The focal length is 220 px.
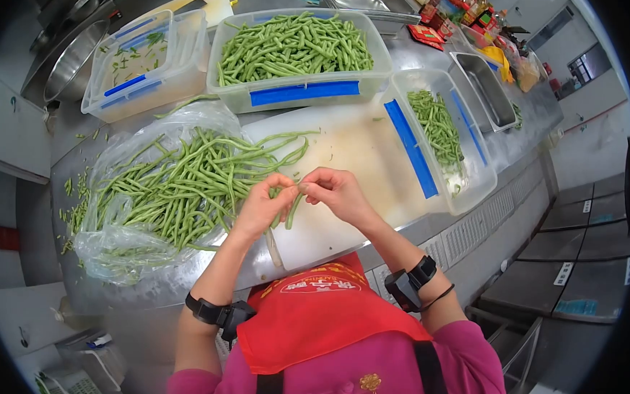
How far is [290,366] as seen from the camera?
175mm

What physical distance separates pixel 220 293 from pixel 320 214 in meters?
0.26

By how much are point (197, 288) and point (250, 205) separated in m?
0.16

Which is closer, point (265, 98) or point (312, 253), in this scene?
point (265, 98)

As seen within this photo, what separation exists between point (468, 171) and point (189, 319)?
76.6cm

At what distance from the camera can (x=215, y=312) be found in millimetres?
287

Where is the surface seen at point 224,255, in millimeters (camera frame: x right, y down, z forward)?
(-131, 86, 295)

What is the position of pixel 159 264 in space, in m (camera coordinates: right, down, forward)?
(-0.372, 0.168, 0.420)

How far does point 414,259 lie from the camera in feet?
1.05

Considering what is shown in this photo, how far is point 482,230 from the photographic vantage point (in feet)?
4.95

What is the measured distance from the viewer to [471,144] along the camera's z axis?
51.2 cm

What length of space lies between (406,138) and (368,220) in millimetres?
255

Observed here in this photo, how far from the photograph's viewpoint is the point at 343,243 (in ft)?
1.61

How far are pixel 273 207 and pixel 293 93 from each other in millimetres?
261

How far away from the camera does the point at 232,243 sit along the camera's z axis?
30.0cm

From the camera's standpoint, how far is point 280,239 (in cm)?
46.8

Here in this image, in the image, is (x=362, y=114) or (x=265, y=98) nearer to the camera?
(x=265, y=98)

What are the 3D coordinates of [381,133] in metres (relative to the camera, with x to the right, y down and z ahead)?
(0.173, -0.161, 0.535)

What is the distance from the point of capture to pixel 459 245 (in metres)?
1.45

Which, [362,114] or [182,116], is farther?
[362,114]

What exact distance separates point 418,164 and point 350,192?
23.7cm
